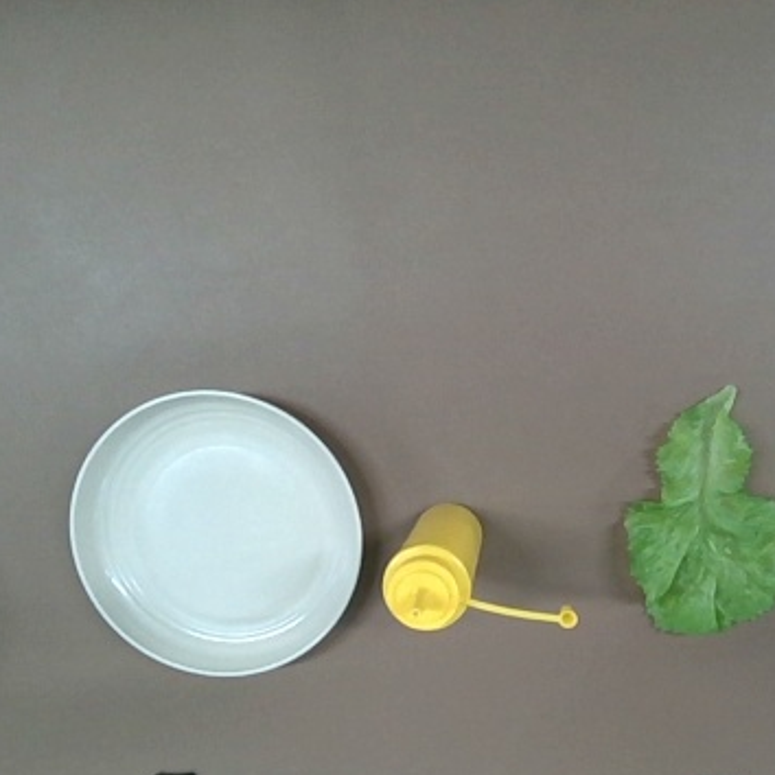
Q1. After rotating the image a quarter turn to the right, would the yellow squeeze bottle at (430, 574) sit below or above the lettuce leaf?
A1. above

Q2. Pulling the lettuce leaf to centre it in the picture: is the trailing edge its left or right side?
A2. right

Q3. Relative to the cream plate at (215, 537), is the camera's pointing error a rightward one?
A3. yes

